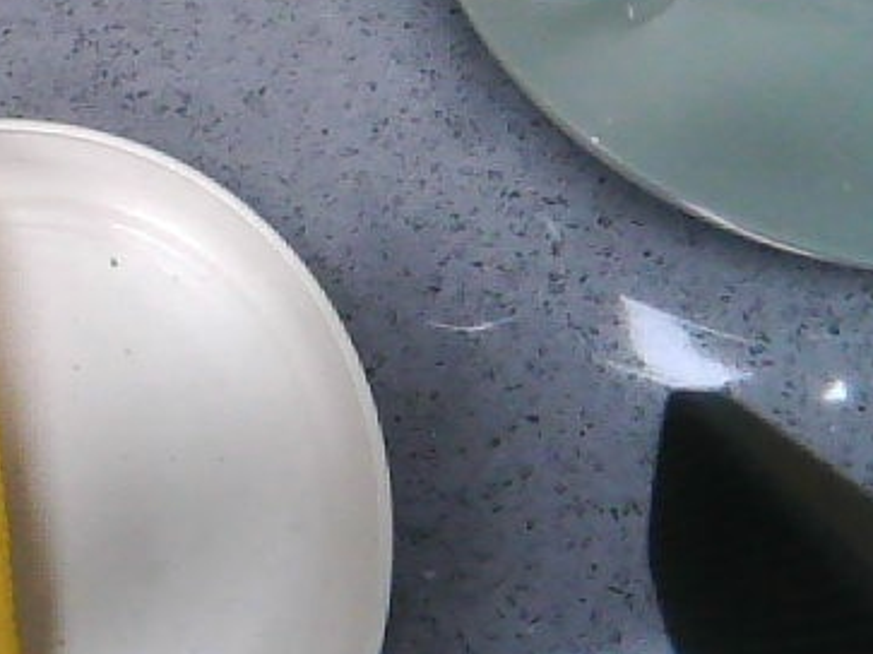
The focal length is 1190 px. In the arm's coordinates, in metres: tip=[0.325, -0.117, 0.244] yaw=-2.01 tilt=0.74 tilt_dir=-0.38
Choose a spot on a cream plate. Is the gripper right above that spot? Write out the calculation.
Cream plate: at (198, 467)
Going straight down, the gripper lands at: (342, 562)
Gap right in the image ≈ -0.034 m
Gap up in the image ≈ 0.023 m
Image right, in the arm's axes = (cos(yaw), sin(yaw)) = (cos(-2.01), sin(-2.01)) = (-0.425, -0.905)
Image up, in the arm's axes = (-sin(yaw), cos(yaw)) = (0.905, -0.425)
Move = gap right × image right + gap up × image up = -0.034 × (-0.425, -0.905) + 0.023 × (0.905, -0.425) = (0.035, 0.021) m
New position = tip + move = (0.325, -0.117) + (0.035, 0.021) = (0.360, -0.096) m
Distance to move = √(0.035² + 0.021²) = 0.041 m
Lined up (within 0.02 m)? 0.041 ≥ 0.02, so no
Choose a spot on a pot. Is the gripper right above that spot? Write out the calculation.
Pot: at (845, 58)
Going straight down, the gripper lands at: (342, 562)
Gap right in the image ≈ 0.090 m
Gap up in the image ≈ 0.080 m
Image right, in the arm's axes = (cos(yaw), sin(yaw)) = (cos(-2.01), sin(-2.01)) = (-0.425, -0.905)
Image up, in the arm's axes = (-sin(yaw), cos(yaw)) = (0.905, -0.425)
Move = gap right × image right + gap up × image up = 0.090 × (-0.425, -0.905) + 0.080 × (0.905, -0.425) = (0.034, -0.115) m
New position = tip + move = (0.325, -0.117) + (0.034, -0.115) = (0.359, -0.232) m
Distance to move = √(0.034² + (-0.115)²) = 0.120 m
Lined up (within 0.02 m)? 0.120 ≥ 0.02, so no
